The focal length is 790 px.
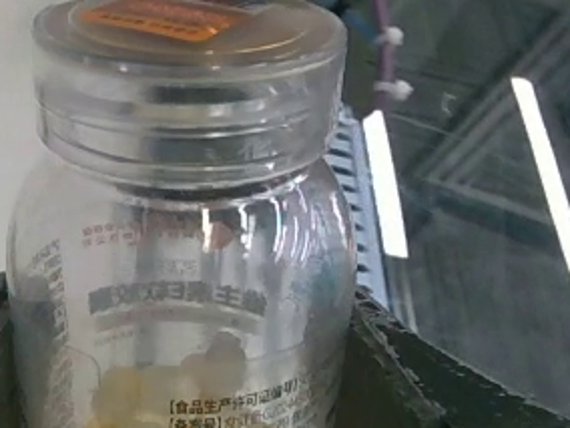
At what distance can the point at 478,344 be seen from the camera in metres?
0.372

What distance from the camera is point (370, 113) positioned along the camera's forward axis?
426 millimetres

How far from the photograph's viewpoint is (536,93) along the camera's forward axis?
0.491m

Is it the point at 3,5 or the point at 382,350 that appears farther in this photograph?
the point at 3,5

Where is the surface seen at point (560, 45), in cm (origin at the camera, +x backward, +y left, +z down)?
(-53.0, -17.6, -10.9)

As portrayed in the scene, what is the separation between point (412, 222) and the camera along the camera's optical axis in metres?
0.396

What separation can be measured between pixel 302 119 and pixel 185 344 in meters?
0.030

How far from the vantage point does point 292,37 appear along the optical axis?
0.091m

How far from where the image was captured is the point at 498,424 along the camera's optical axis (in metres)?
0.082

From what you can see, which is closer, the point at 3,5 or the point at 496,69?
the point at 3,5

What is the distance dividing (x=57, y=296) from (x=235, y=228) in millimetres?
25

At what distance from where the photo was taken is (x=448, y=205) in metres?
0.412

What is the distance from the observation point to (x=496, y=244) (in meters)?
0.411

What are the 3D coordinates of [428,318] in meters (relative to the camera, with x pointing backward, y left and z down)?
(-0.368, -0.064, 0.047)

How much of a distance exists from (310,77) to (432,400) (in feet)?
0.124

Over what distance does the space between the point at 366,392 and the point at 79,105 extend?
0.177 ft
